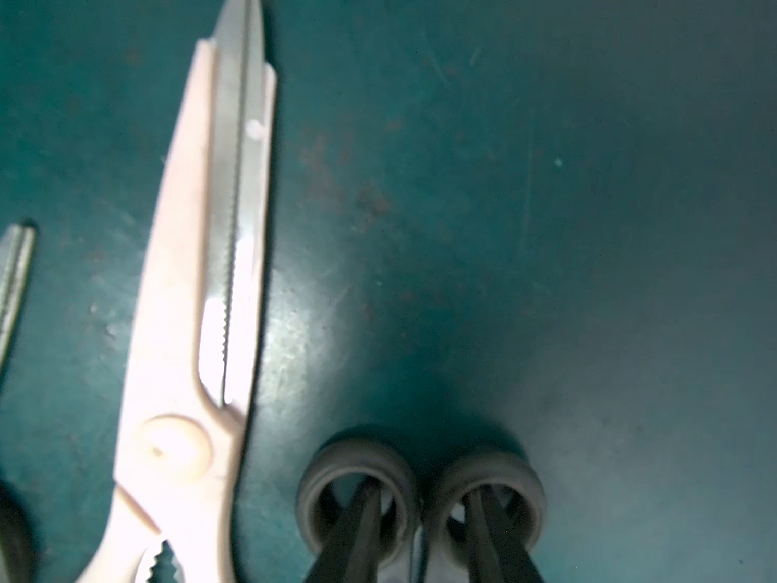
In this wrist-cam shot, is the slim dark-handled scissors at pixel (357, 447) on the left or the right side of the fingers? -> Easy: left.
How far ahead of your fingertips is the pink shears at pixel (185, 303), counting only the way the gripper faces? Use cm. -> Approximately 0.8 centimeters.
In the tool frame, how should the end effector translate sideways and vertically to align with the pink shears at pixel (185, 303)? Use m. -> To line the gripper up with the pink shears at pixel (185, 303) in its own frame, it should move 0.054 meters left and 0.054 meters up.
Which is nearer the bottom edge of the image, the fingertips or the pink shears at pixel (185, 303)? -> The fingertips are closer to the bottom edge than the pink shears at pixel (185, 303).
